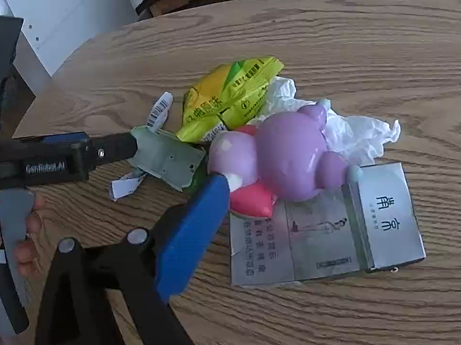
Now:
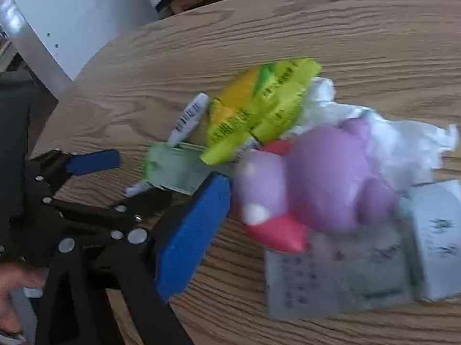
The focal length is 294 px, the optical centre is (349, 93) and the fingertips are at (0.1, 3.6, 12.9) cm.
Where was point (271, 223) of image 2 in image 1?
[243, 191]
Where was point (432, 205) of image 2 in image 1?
[377, 184]
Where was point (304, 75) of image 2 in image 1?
[269, 71]
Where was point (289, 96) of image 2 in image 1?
[255, 88]
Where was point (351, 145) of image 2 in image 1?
[311, 126]
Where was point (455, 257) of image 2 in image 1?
[397, 230]
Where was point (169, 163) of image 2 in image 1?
[145, 147]
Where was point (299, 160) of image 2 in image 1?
[267, 138]
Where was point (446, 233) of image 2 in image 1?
[390, 209]
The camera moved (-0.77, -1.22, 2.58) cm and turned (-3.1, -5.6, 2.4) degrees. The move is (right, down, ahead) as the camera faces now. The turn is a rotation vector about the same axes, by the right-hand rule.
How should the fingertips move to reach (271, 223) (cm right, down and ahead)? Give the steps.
Same point in image 1: (243, 191)
Lens distortion: large, but it mostly cancels out here
With the camera's turn undone = (243, 191) rotated by (3.1, 5.6, -2.4) degrees = (280, 175)
Disparity in y = 175 - 223 = -48 px
Pixels from centre = 175 - 93 = 82 px
Depth = (focal length * move down - pixels from centre * move ahead) / disparity = (294 * (-1.22) - 82 * 2.58) / (-48) = (-358.68 - 211.56) / (-48) = -570.24 / (-48) = 11.9 cm
Right of the camera ~ -3.5 cm
Down from the camera ~ 5.9 cm
From the fingertips = (right, down, depth) - fingertips = (-3.5, 5.9, 11.9) - (0.1, 3.6, 12.9) = (-3.6, 2.3, -1.0) cm
Between the fingers? no
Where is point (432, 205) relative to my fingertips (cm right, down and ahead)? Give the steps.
Same point in image 1: (377, 184)
Lens distortion: too large to triangulate
Estimated depth ~ 12.8 cm
Right of the camera ~ 3.9 cm
Down from the camera ~ 5.3 cm
From the fingertips = (right, down, depth) - fingertips = (3.9, 5.3, 12.8) - (0.1, 3.6, 12.9) = (3.8, 1.7, -0.1) cm
Between the fingers? maybe
